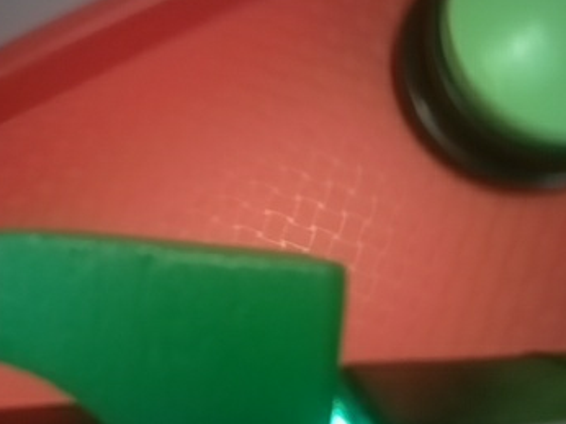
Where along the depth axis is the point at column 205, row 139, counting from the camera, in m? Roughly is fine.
0.20 meters
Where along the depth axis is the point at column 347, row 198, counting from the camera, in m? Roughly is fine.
0.20 meters
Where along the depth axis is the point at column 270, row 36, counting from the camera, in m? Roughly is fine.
0.21 meters
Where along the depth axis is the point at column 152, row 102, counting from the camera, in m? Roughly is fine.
0.20 meters
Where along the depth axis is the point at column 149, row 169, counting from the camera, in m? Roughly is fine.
0.20 meters
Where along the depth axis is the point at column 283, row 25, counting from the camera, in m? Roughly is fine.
0.21 meters
